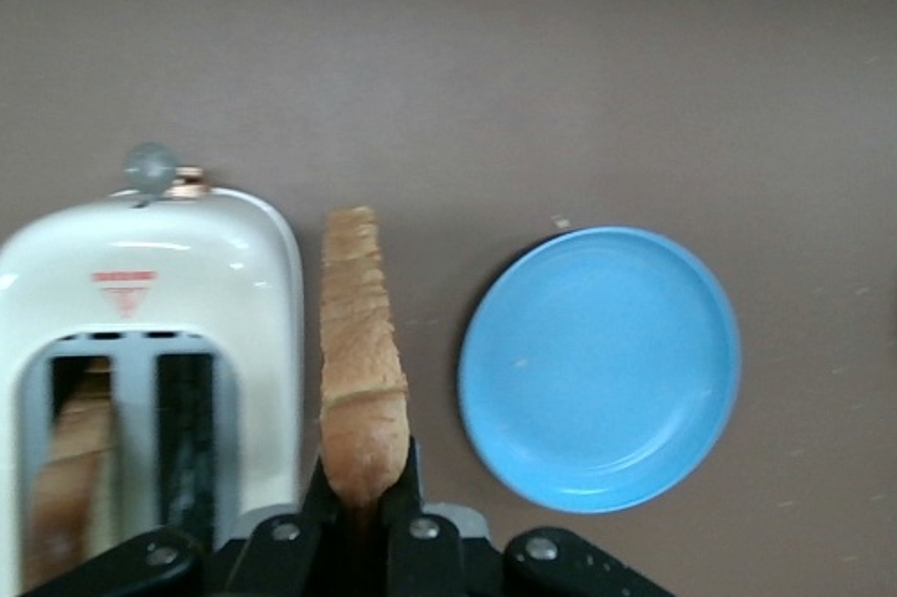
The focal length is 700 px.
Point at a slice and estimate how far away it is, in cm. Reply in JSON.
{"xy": [364, 349], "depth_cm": 15.1}
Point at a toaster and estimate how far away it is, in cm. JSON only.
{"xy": [128, 306], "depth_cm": 28.4}
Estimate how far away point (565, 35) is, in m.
0.478
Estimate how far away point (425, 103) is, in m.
0.464
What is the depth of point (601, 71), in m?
0.484
